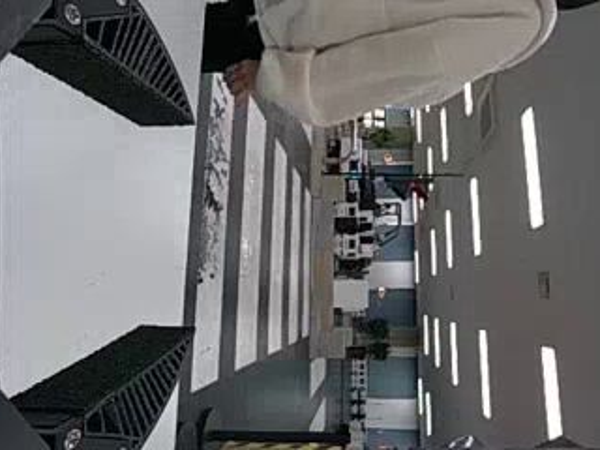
At what distance from the camera does the spot at pixel column 77, row 239 appear in cm? Format: JSON
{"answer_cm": 43.3}
The spot at pixel column 77, row 239 to the spot at pixel column 400, row 122, how far in cm? Format: JSON
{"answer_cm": 1087.5}
The spot at pixel column 287, row 29 and the spot at pixel column 135, row 267: distance in cm? Format: JSON
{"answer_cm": 57.4}
What's nearer the camera in this picture, the spot at pixel column 492, row 312 or the spot at pixel column 464, row 284? Format: JSON
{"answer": "spot at pixel column 492, row 312"}
How much depth separates the spot at pixel column 44, row 297 from the spot at pixel column 287, row 29 in cm? Format: JSON
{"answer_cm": 44.2}
Tell me the distance from the viewpoint to the spot at pixel column 400, row 122. Measure in cm. Format: JSON
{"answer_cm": 1055.9}
If I'm looking through this camera, how far away is the spot at pixel column 135, row 267 in cm? Format: JSON
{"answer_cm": 53.1}
